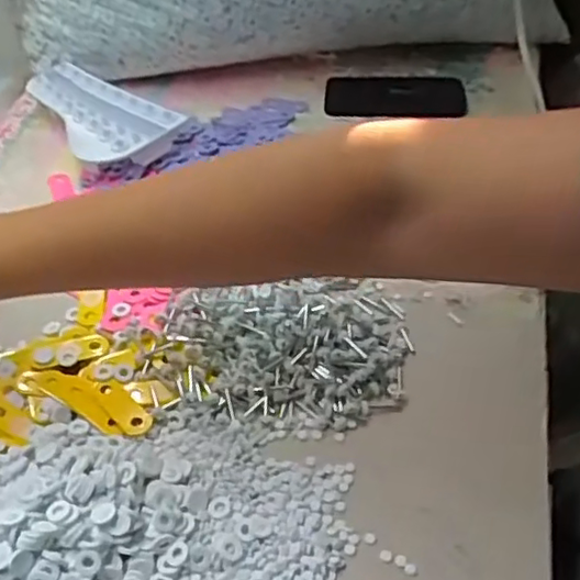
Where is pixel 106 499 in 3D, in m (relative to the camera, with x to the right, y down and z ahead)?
(-0.122, 0.138, 0.426)

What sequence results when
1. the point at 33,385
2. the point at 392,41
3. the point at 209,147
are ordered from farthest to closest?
the point at 392,41 → the point at 209,147 → the point at 33,385

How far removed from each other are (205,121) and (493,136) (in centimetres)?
50.8

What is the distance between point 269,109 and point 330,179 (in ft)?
1.581

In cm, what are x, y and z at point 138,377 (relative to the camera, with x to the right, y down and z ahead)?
(-12.2, 7.1, 53.3)

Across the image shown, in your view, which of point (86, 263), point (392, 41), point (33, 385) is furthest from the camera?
point (392, 41)

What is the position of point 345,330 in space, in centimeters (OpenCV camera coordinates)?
(4.5, 3.3, 54.3)

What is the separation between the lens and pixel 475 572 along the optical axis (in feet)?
1.376

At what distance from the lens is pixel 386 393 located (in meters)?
0.520

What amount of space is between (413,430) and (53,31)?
2.164ft

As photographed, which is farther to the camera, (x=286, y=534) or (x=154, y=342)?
(x=154, y=342)

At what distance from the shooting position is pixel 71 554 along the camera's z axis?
0.399 meters

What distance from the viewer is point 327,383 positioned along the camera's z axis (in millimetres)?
519

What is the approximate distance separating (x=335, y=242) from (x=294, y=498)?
0.189 meters

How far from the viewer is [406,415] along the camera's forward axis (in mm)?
513

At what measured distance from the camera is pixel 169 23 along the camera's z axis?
799 millimetres

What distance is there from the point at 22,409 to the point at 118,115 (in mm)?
393

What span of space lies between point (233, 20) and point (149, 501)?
56.6 centimetres

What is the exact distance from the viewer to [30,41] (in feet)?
2.817

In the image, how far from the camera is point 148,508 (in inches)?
17.11

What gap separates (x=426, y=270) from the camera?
0.381 metres

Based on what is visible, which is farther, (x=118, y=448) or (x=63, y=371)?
(x=63, y=371)

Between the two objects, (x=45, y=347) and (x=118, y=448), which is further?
(x=45, y=347)
